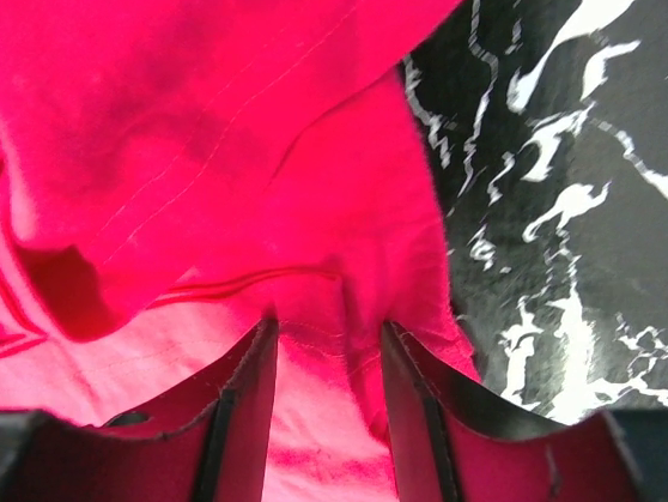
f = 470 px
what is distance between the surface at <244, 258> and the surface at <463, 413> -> 7.8 centimeters
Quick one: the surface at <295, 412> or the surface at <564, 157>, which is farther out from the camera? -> the surface at <295, 412>
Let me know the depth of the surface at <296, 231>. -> 12.7 centimeters
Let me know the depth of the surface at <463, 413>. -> 7.5 centimeters
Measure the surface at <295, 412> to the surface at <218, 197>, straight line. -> 8.8 centimeters
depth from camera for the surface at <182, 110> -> 9.7 centimeters
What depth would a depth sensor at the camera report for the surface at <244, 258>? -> 13.2 centimeters
